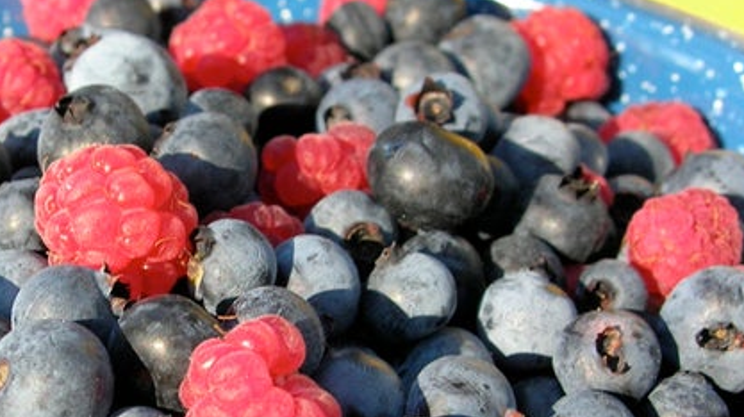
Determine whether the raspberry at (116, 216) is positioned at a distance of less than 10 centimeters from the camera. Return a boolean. false
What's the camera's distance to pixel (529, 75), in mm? 225 millimeters
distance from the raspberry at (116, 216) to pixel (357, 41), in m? 0.067 meters
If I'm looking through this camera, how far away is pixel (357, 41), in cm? 22.8 centimeters
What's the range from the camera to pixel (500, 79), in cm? 22.0 centimeters
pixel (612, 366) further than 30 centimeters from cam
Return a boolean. false
